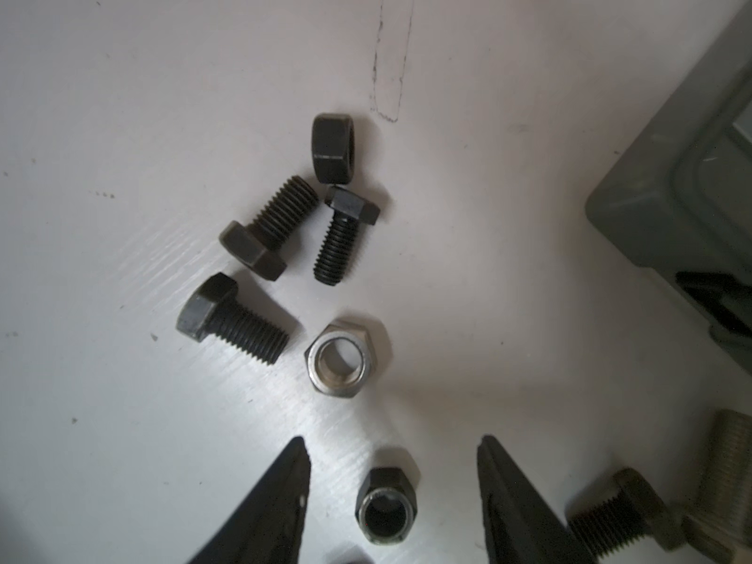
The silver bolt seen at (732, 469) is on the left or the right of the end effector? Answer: right
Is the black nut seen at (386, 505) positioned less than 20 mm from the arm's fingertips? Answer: nope
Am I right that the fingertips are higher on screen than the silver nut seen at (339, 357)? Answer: nope
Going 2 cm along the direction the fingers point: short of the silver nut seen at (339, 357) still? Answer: yep
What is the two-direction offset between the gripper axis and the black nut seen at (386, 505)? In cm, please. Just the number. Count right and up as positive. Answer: [-0.1, -3.8]
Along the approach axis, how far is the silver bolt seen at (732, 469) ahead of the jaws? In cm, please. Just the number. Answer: 1.6
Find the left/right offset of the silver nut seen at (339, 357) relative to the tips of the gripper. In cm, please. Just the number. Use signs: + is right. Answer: -2.0
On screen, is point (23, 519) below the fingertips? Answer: yep
